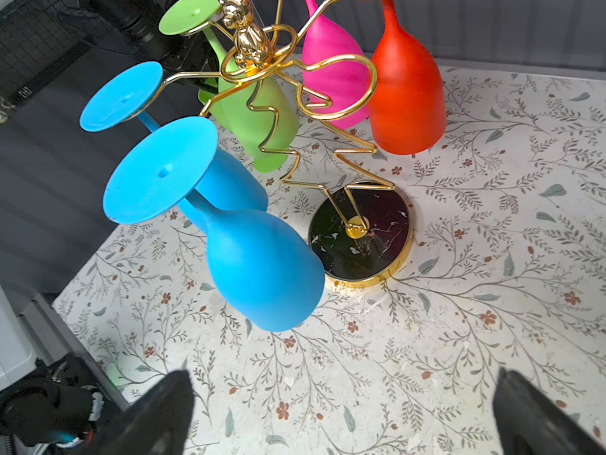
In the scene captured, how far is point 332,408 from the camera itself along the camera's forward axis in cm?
39.4

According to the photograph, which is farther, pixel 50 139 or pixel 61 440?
pixel 50 139

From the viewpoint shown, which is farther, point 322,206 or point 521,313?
point 322,206

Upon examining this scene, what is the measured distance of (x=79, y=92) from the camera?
66.3cm

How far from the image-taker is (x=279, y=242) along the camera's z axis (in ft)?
0.85

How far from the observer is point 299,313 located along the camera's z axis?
285 mm

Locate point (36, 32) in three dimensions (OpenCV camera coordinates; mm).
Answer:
(-396, -277, 529)

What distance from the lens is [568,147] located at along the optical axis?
405mm

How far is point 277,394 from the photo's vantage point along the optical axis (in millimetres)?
430

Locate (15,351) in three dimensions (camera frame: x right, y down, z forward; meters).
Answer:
(-0.322, 0.130, 0.429)

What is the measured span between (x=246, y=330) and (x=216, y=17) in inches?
14.47

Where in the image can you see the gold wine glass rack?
[248, 43]

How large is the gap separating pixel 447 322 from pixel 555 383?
114 millimetres

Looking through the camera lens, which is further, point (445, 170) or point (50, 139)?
point (50, 139)

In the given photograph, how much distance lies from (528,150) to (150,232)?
675mm

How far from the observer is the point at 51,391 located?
18.25 inches

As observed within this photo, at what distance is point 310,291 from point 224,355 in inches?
10.24

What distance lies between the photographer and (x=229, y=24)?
0.773 ft
